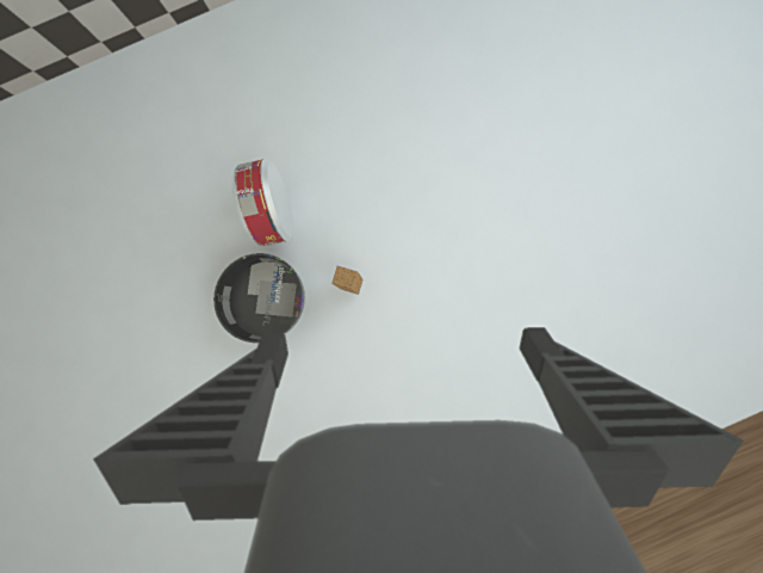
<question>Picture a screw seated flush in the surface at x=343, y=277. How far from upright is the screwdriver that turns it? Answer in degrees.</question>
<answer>0 deg</answer>
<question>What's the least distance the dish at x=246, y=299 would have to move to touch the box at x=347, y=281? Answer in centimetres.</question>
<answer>3.7 centimeters</answer>
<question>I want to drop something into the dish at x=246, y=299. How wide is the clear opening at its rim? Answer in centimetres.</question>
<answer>9.0 centimeters</answer>
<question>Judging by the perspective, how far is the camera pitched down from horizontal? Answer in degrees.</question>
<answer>84 deg</answer>
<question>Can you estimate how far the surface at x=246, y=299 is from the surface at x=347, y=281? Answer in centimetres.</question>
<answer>13.6 centimeters</answer>
